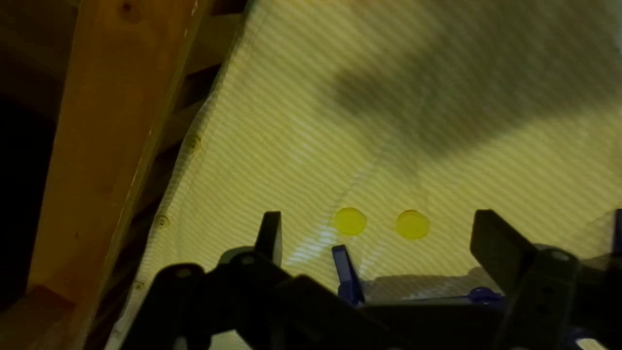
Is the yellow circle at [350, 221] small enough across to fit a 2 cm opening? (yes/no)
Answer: No
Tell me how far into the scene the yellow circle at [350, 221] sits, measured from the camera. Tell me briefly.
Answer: Estimated at 36.7 cm.
